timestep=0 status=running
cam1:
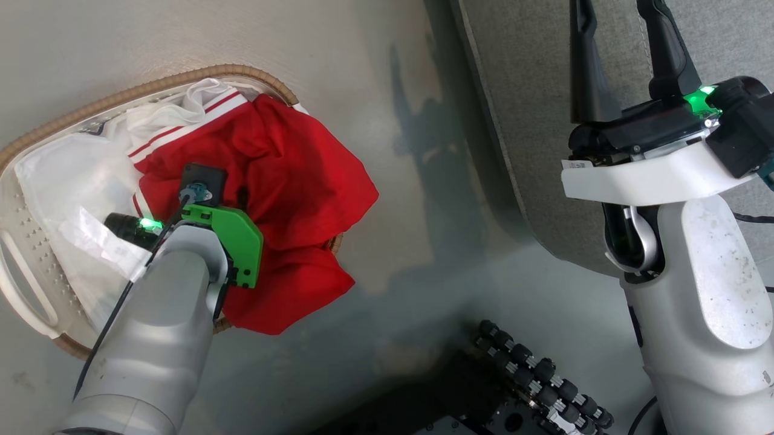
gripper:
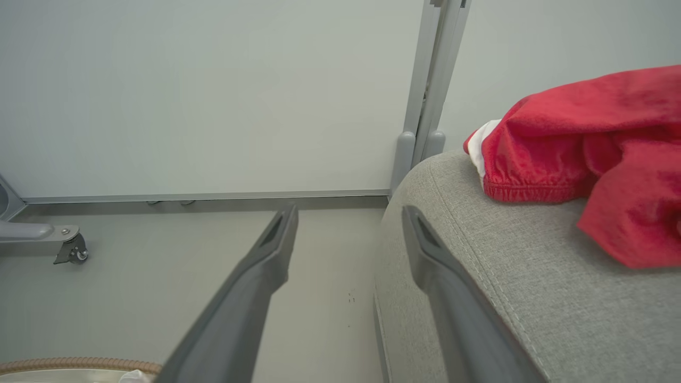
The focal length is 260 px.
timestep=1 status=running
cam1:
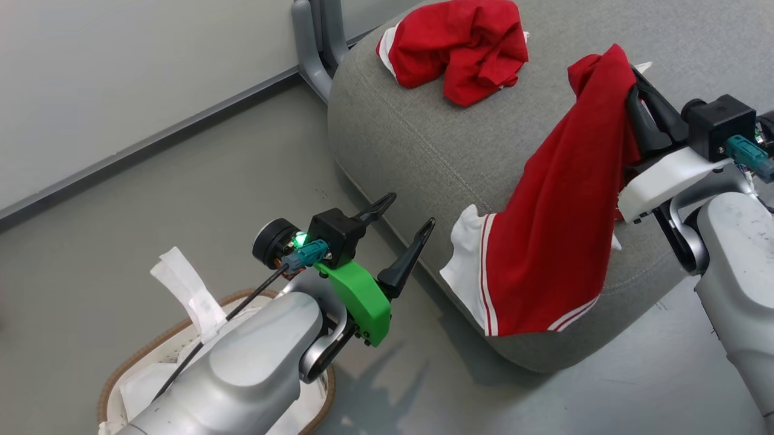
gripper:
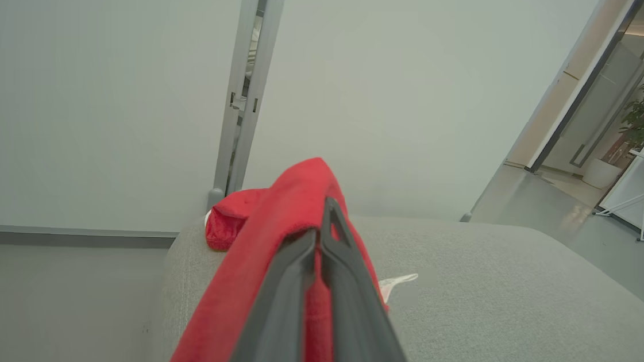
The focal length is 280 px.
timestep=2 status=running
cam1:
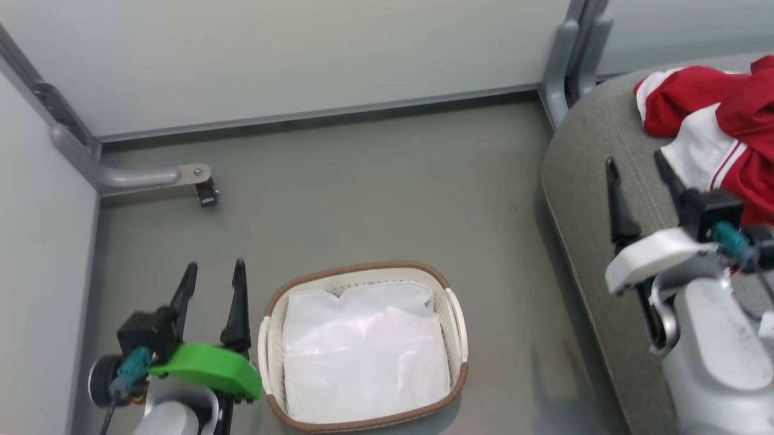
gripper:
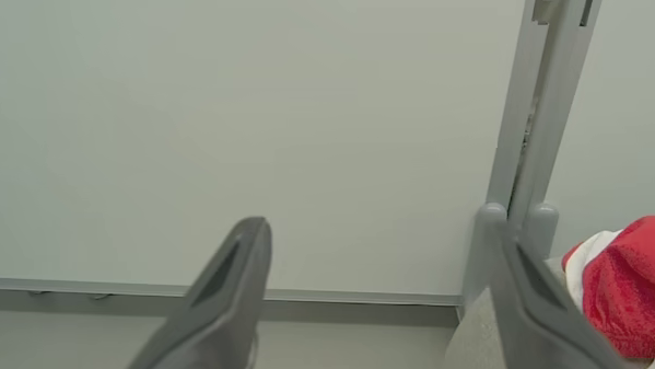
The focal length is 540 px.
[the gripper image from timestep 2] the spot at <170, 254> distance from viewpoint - 29.3 inches
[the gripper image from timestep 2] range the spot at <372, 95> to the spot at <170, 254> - 13.9 inches
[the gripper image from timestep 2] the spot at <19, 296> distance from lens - 33.8 inches
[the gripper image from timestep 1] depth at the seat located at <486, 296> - 19.4 inches
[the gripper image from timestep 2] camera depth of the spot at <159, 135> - 25.9 inches
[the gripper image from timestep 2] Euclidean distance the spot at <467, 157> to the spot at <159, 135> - 14.8 inches
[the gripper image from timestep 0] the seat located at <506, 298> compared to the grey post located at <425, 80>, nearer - The seat
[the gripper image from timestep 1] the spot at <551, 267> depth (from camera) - 26.9 inches
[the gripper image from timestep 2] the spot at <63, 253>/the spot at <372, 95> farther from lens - The spot at <63, 253>
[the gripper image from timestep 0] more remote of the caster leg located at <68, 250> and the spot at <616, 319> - The caster leg located at <68, 250>
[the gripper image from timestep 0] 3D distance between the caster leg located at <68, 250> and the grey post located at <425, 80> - 32.6 inches
